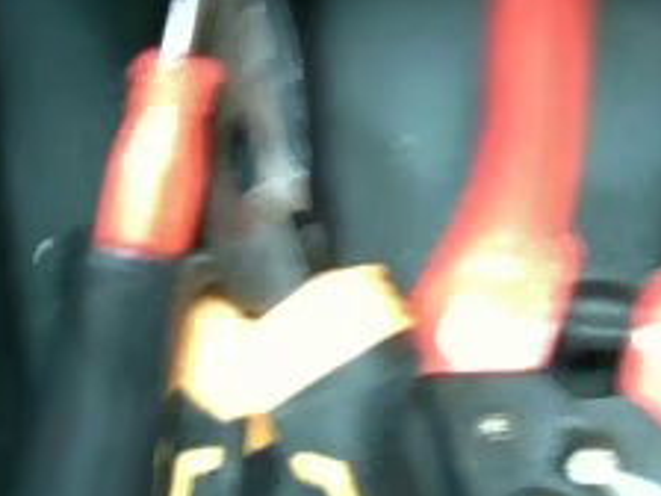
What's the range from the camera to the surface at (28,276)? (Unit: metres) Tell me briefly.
The distance between the lens and the surface at (28,276) is 0.156 metres.
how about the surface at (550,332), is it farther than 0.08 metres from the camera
Yes
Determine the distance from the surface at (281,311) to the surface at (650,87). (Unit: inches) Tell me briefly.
A string stretched from the surface at (281,311) to the surface at (650,87) would measure 2.4 inches.
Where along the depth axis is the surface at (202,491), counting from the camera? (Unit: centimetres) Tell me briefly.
Measured from the camera, the surface at (202,491) is 13.7 centimetres away.
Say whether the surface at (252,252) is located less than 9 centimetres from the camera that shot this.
No
